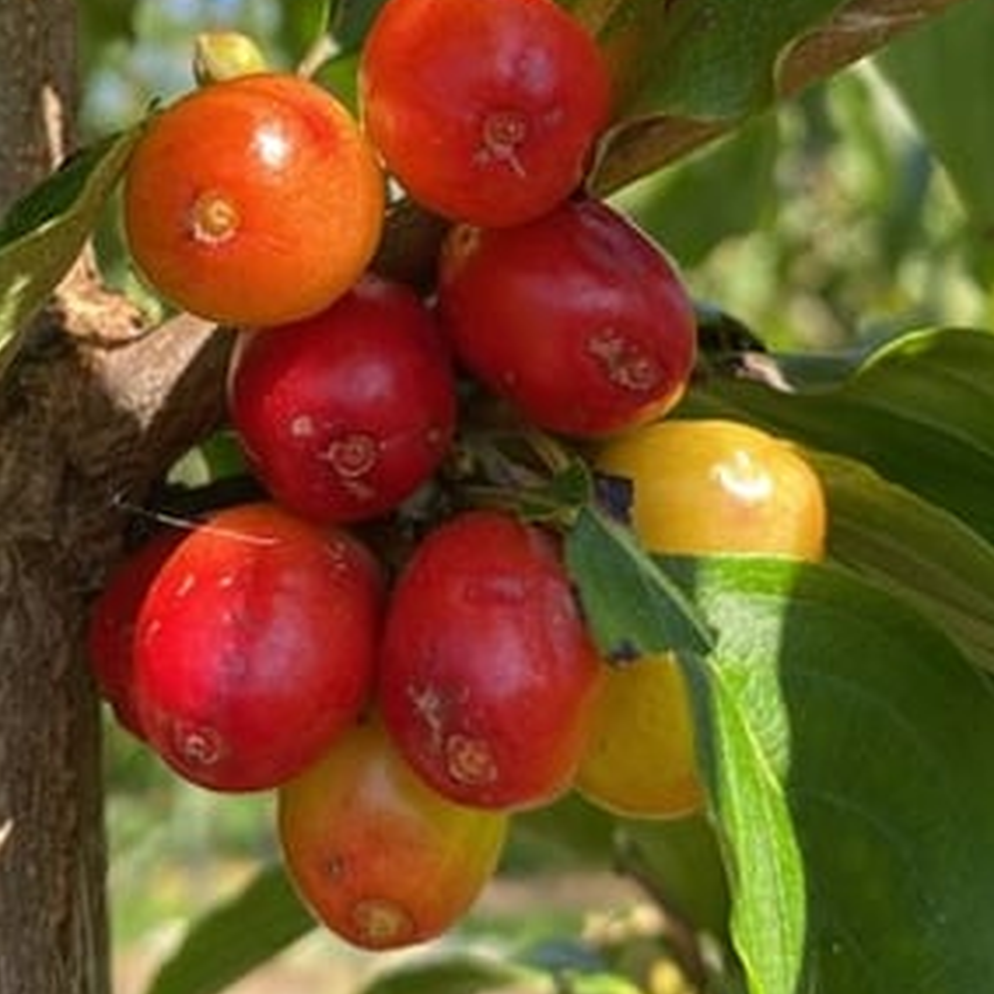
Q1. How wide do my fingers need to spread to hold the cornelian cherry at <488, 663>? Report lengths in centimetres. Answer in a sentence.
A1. I'd say 1.4 cm.

